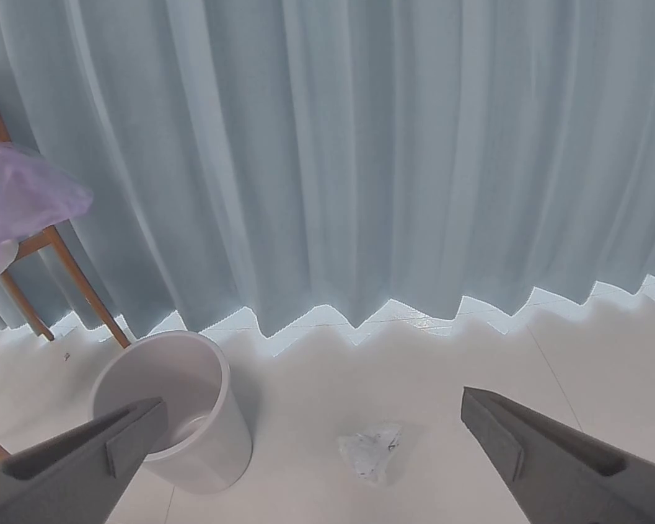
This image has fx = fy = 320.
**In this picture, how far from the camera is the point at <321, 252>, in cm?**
About 74.3 cm

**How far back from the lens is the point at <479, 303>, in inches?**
About 32.5 in

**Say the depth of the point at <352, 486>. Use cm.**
About 49.5 cm

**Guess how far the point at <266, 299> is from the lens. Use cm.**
About 71.3 cm

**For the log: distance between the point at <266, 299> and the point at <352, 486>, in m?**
About 0.419 m

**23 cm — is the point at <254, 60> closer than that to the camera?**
No

